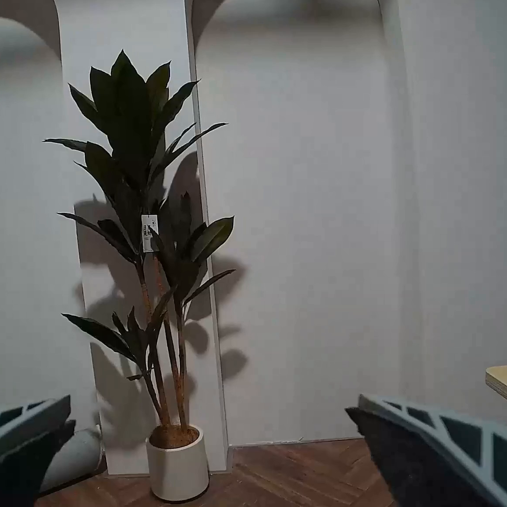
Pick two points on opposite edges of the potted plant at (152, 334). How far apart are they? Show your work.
True span ≈ 147.7 cm
Opposite edges: (128, 59), (167, 500)
Apparent span = √((167 - 128)² + (500 - 59)²) = 443 px
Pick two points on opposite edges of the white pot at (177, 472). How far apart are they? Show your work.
True span ≈ 21.4 cm
Opposite edges: (149, 469), (207, 460)
Apparent span = √((207 - 149)² + (469 - 460)²) = 59 px
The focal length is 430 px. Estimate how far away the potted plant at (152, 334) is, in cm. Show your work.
Distance from the camera = focal length × true span / apparent span = 430 × 147.7 / 443 = 143.4 cm
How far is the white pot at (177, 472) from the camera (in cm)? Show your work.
Distance from the camera = focal length × true span / apparent span = 430 × 21.4 / 59 = 156.0 cm
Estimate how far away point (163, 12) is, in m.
1.502
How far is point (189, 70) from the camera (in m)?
1.527
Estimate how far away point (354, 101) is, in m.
1.688
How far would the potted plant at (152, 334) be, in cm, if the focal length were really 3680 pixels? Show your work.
Distance from the camera = focal length × true span / apparent span = 3680 × 147.7 / 443 = 1226.9 cm
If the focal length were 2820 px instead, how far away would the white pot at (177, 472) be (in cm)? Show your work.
Distance from the camera = focal length × true span / apparent span = 2820 × 21.4 / 59 = 1022.8 cm
